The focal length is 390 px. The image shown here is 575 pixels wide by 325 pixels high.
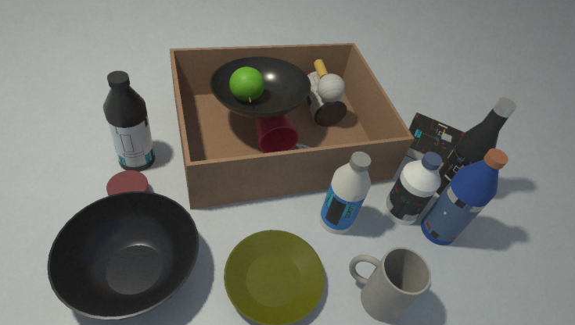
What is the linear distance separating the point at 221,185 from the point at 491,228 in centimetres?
51.9

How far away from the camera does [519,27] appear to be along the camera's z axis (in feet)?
4.31

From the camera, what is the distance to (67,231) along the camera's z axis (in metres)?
0.57

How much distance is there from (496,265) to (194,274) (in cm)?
52.6

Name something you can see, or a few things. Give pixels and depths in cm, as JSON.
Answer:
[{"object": "bottle", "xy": [346, 194], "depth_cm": 60.8}, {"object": "plate", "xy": [274, 278], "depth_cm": 62.5}, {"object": "cup", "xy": [276, 136], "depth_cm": 81.2}]

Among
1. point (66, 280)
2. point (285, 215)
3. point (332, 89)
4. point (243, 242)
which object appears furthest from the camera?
point (332, 89)

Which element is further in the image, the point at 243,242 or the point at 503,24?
the point at 503,24

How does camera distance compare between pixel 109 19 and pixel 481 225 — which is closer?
pixel 481 225

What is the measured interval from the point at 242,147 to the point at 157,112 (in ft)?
0.64

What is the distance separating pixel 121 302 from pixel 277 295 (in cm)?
22.2

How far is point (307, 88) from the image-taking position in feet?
2.49

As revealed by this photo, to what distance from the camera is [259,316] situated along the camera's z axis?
571 mm

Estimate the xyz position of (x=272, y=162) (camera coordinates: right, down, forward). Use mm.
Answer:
(-24, 1, 649)

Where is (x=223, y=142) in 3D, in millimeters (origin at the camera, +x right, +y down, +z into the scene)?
(-128, -40, 795)

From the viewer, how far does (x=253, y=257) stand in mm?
640

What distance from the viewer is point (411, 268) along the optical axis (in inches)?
23.18

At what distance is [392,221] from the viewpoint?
72.9cm

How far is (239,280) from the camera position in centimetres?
61.0
